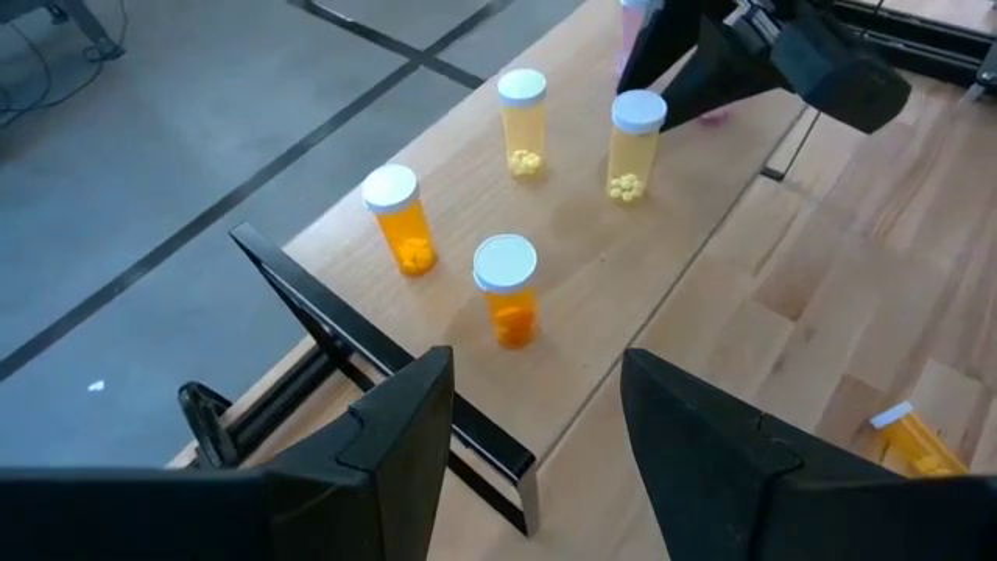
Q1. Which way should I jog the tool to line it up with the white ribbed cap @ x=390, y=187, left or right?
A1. left

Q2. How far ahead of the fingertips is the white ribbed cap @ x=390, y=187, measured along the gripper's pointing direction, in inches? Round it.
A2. 5 in

